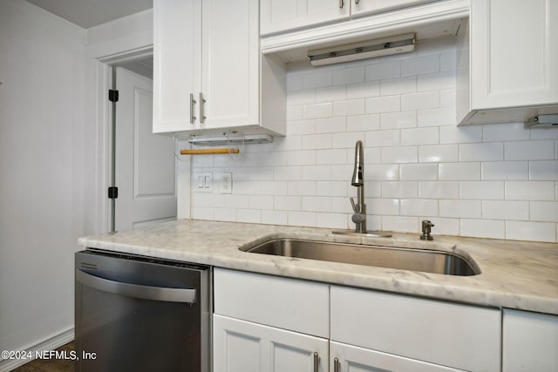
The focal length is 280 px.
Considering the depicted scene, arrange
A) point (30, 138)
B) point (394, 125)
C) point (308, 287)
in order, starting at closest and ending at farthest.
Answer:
point (308, 287), point (394, 125), point (30, 138)

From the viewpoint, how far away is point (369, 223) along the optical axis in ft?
4.71

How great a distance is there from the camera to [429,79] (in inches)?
52.3

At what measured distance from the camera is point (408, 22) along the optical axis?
1.12 m

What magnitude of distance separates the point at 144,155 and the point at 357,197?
209 cm

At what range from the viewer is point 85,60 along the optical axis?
2295mm

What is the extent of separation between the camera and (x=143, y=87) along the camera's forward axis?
2643 millimetres

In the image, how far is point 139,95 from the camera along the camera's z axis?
2600 millimetres

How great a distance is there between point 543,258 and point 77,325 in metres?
1.84

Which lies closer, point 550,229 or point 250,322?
point 250,322

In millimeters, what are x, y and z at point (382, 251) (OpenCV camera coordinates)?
(456, 289, 1230)

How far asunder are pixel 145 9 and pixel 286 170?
65.2 inches

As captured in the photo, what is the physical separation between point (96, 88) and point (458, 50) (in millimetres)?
2532

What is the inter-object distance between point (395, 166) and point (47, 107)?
2393mm

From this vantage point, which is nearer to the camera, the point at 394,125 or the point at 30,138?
the point at 394,125

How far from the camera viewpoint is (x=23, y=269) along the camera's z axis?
1.90 meters

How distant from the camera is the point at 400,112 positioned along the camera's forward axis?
1.38m

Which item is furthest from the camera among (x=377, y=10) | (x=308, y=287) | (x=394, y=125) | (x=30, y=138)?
(x=30, y=138)

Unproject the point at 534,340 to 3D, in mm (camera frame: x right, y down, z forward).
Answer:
(588, 356, 643)

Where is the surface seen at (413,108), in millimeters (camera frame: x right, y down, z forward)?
(655, -377, 1355)

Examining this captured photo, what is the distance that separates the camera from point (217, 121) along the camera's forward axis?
1.43 metres

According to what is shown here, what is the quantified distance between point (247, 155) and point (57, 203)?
1.54 m

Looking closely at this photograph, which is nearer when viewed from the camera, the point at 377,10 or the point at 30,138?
the point at 377,10
